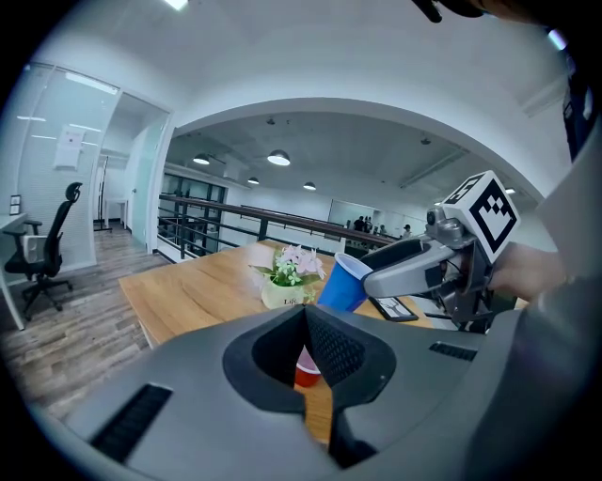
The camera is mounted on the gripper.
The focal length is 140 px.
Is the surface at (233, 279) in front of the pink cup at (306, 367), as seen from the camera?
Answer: Nope
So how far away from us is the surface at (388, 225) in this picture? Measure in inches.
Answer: About 213 inches
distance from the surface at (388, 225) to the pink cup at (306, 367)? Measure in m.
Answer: About 6.41 metres
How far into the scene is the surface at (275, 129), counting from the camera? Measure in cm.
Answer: About 324 centimetres
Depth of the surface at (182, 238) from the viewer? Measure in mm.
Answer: About 1732 millimetres
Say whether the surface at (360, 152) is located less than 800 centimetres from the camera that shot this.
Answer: Yep
